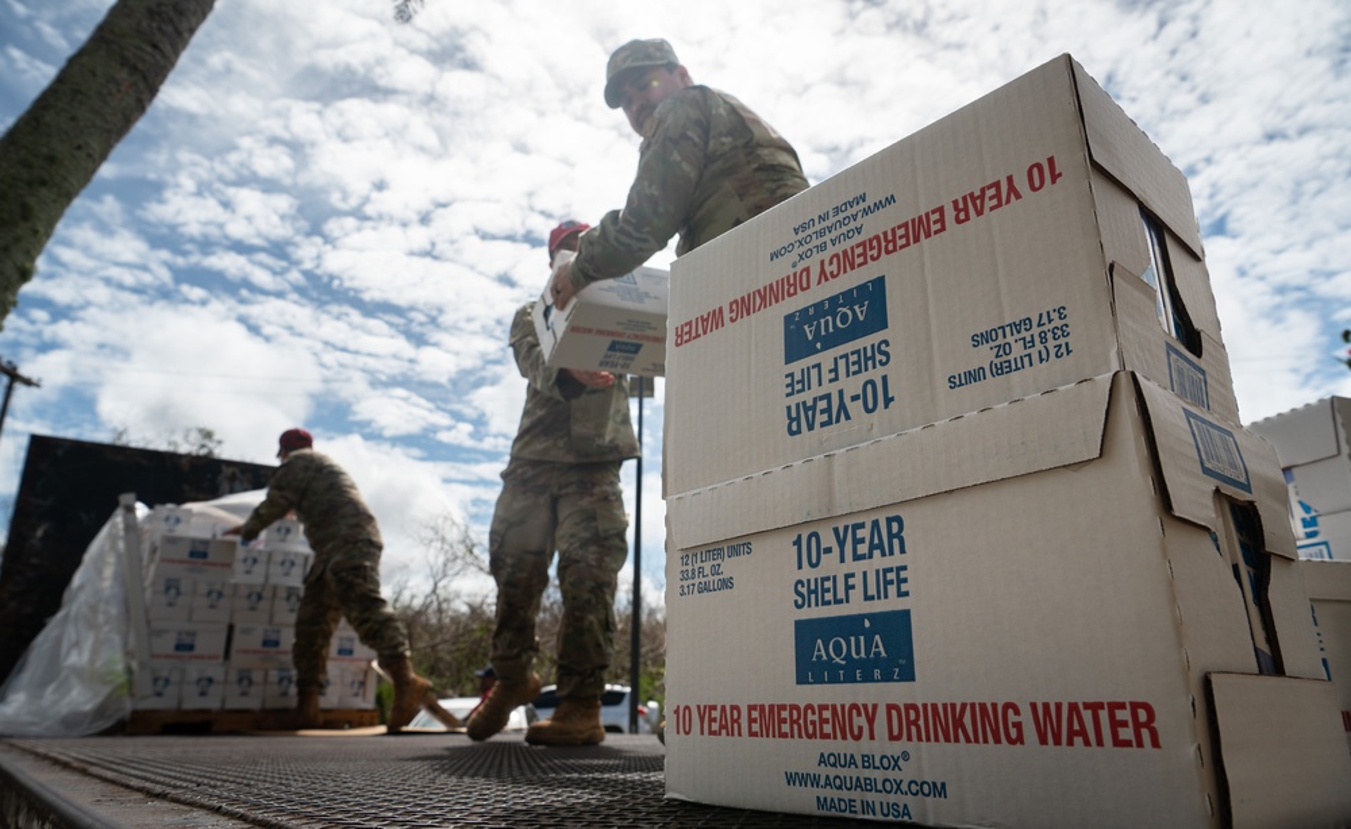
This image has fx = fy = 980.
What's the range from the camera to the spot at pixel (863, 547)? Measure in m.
The spot at pixel (863, 547) sits about 1.53 meters away.
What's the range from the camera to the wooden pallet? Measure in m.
The wooden pallet sits about 4.55 meters away.
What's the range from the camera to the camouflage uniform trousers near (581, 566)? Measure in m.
The camouflage uniform trousers near (581, 566) sits about 3.23 meters away.
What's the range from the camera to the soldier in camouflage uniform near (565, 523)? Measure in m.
The soldier in camouflage uniform near (565, 523) sits about 3.33 meters away.
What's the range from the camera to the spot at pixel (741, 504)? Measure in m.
The spot at pixel (741, 504) sits about 1.68 meters away.
